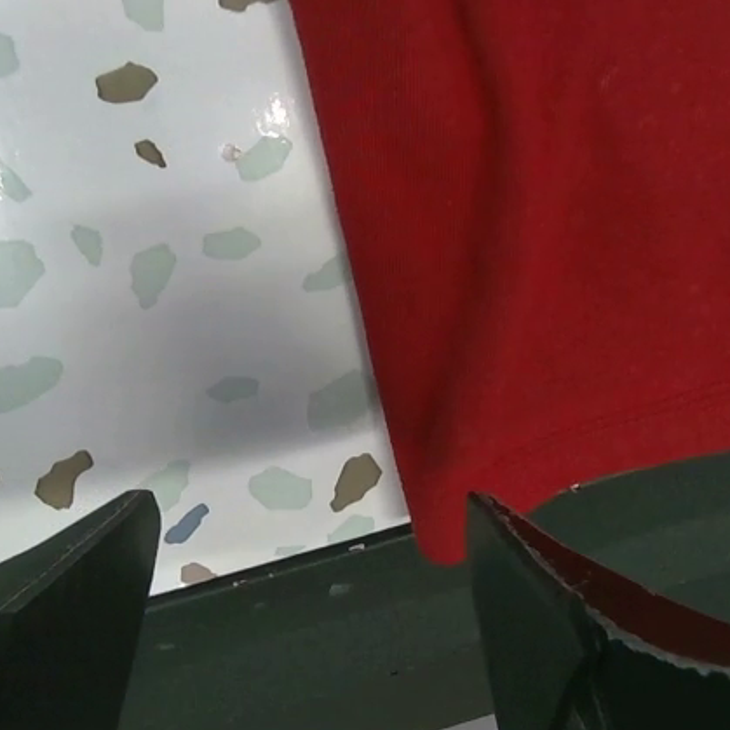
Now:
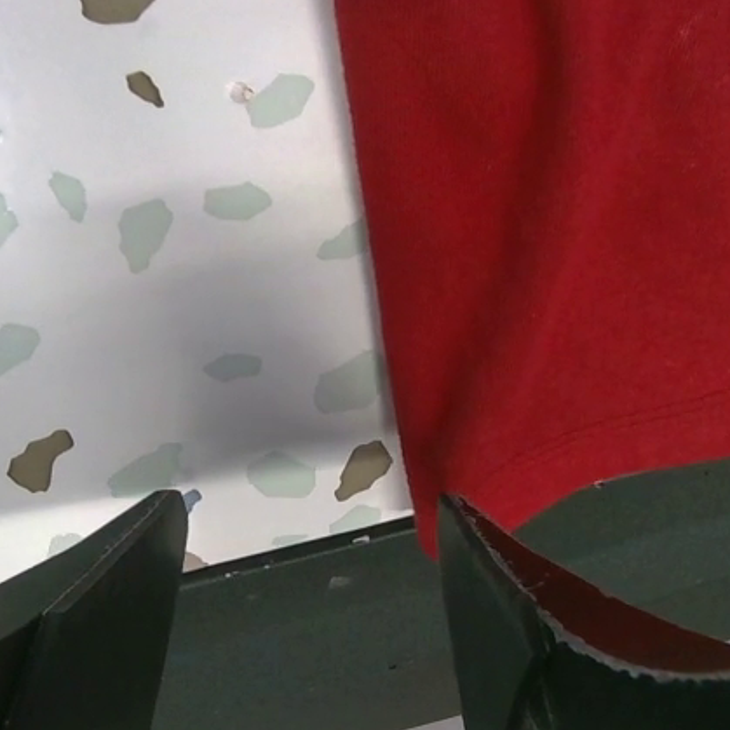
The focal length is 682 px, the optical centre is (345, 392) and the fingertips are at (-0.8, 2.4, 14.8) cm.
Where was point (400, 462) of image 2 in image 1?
[393, 471]
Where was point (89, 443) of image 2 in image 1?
[106, 462]
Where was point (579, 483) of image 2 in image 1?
[560, 486]
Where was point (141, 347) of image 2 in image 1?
[151, 374]
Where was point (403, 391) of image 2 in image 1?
[389, 403]
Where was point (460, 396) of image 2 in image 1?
[439, 408]
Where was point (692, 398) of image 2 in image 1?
[658, 400]
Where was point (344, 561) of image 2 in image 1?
[342, 569]
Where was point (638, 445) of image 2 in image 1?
[613, 446]
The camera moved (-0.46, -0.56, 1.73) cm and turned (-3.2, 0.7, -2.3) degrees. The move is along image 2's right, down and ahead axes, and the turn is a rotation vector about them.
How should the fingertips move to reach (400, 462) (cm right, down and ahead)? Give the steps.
Match in image 1: (393, 471)
Lens distortion: small
Corrected for the turn = (393, 471) rotated by (3.2, -0.7, 2.3) degrees = (382, 434)
Parallax in y = 434 - 462 = -28 px
Pixels from centre = 434 - 392 = 42 px
Depth = (focal length * move down - pixels from centre * move ahead) / parallax = (682 * (-0.56) - 42 * 1.73) / (-28) = (-381.92 - 72.66) / (-28) = -454.58 / (-28) = 16.2 cm
Right of the camera = (x - centre x) * depth / focal length = (400 - 345) * 16.2 / 682 = 1.3 cm
Down from the camera = (y - centre y) * depth / focal length = (462 - 392) * 16.2 / 682 = 1.7 cm
Offset = (right, down, depth) - fingertips = (1.3, 1.7, 16.2) - (-0.8, 2.4, 14.8) = (2.1, -0.7, 1.4) cm
Between the fingers? maybe
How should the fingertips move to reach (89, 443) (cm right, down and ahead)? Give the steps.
Match in image 1: (106, 462)
Lens distortion: small
Corrected for the turn = (106, 462) rotated by (3.2, -0.7, 2.3) degrees = (96, 414)
Parallax in y = 414 - 443 = -29 px
Pixels from centre = 414 - 392 = 22 px
Depth = (focal length * move down - pixels from centre * move ahead) / parallax = (682 * (-0.56) - 22 * 1.73) / (-29) = (-381.92 - 38.06) / (-29) = -419.98 / (-29) = 14.5 cm
Right of the camera = (x - centre x) * depth / focal length = (89 - 345) * 14.5 / 682 = -5.4 cm
Down from the camera = (y - centre y) * depth / focal length = (443 - 392) * 14.5 / 682 = 1.1 cm
Offset = (right, down, depth) - fingertips = (-5.4, 1.1, 14.5) - (-0.8, 2.4, 14.8) = (-4.6, -1.3, -0.3) cm
Between the fingers? maybe
